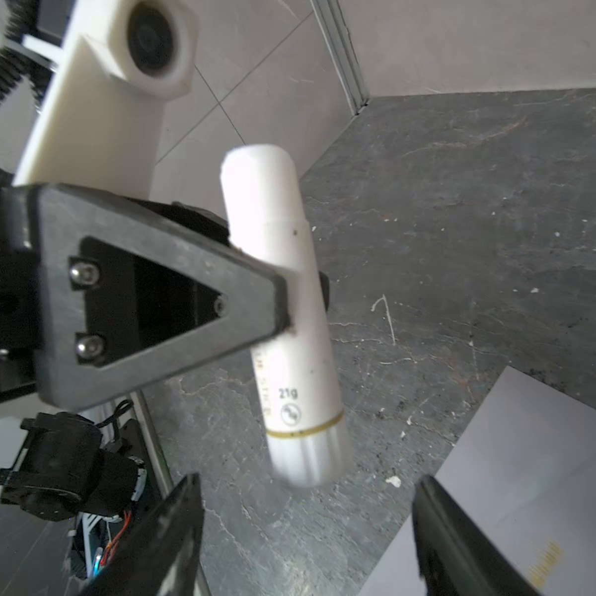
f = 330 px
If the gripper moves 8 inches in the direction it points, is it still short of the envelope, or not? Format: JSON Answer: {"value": false}
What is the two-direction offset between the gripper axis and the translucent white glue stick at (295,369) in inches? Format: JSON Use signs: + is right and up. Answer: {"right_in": -0.1, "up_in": 1.2}
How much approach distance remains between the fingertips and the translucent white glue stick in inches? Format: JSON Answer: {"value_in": 0.5}
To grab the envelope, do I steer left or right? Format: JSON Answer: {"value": "right"}
